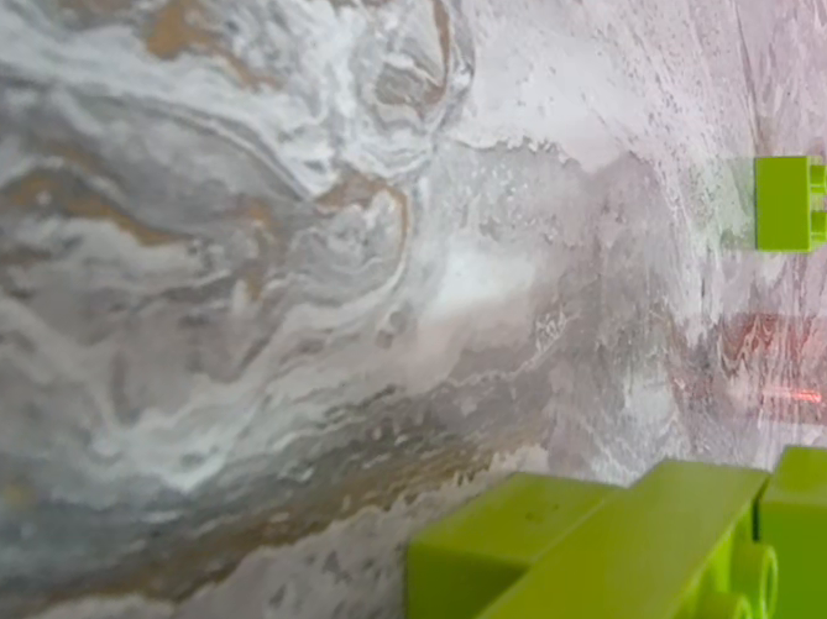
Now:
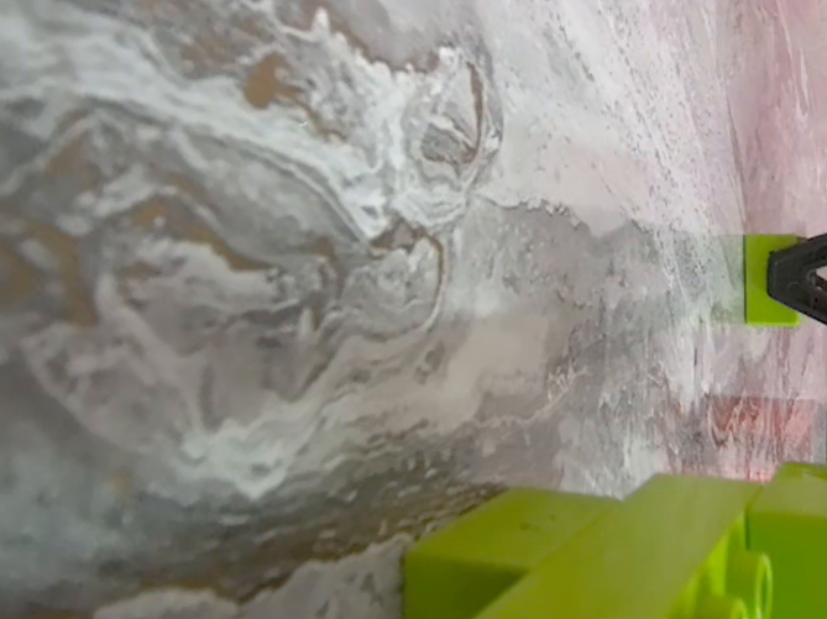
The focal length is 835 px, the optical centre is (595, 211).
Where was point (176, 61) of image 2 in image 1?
[52, 10]
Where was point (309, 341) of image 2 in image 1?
[246, 315]
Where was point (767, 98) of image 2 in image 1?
[782, 10]
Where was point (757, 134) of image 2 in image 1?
[771, 49]
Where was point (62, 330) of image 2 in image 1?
out of view
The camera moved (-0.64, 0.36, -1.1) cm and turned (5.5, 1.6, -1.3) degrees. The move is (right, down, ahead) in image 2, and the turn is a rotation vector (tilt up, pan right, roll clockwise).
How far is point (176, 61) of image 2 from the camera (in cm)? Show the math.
In image 1: (52, 10)
Lens distortion: small, but non-square pixels can throw off triangulation
Depth by eye ≈ 8.0 cm
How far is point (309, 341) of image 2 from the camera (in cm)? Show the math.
In image 1: (246, 315)
Lens distortion: small
Corrected for the turn = (246, 315) rotated by (-5.5, -1.6, 1.3) degrees = (209, 391)
Parallax in x = 209 - 309 = -100 px
Pixels from centre = 209 - 595 = -386 px
Depth = (focal length · move right - pixels from centre · move ahead) / parallax = (835 · (-0.64) - (-386) · (-1.1)) / (-100) = (-534.4 - 424.6) / (-100) = -959 / (-100) = 9.6 cm
